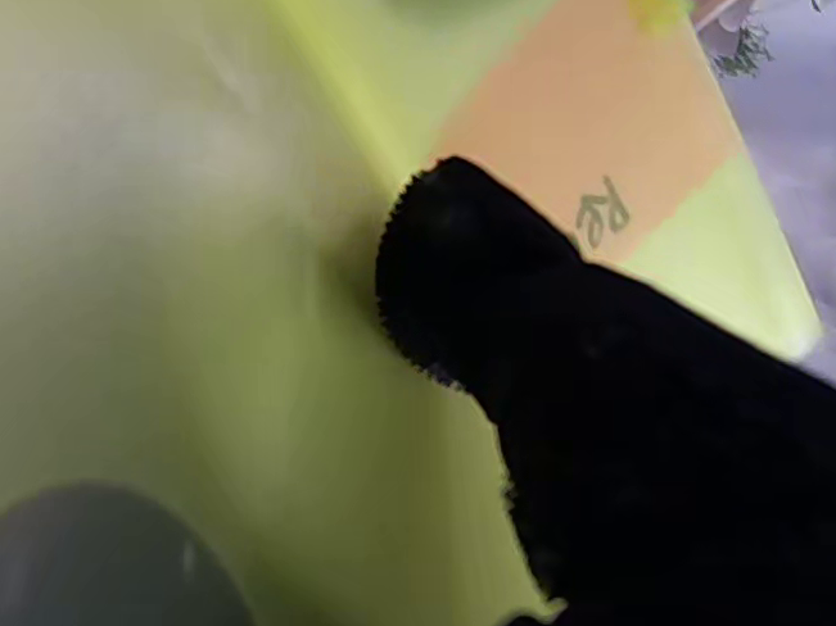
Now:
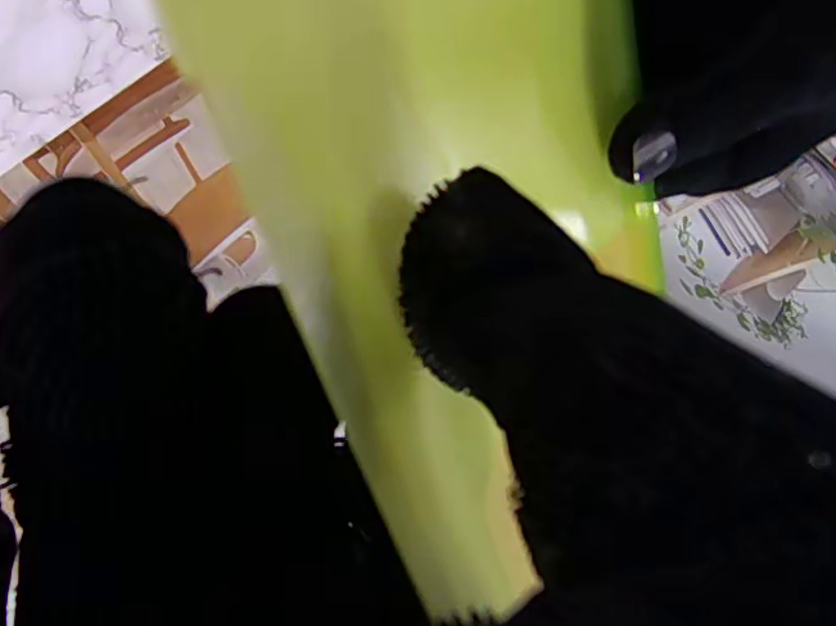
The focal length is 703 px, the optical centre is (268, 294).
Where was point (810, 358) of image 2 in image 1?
[781, 81]
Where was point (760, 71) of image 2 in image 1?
out of view
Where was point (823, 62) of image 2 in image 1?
out of view
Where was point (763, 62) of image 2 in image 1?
out of view
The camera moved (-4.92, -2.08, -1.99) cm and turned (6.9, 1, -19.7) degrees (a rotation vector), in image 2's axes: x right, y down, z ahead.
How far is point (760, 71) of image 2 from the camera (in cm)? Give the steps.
Match in image 1: out of view, so can't triangulate
Depth by eye: about 20.8 cm
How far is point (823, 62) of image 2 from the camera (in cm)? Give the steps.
Match in image 1: out of view, so can't triangulate
Depth by eye: about 20.5 cm
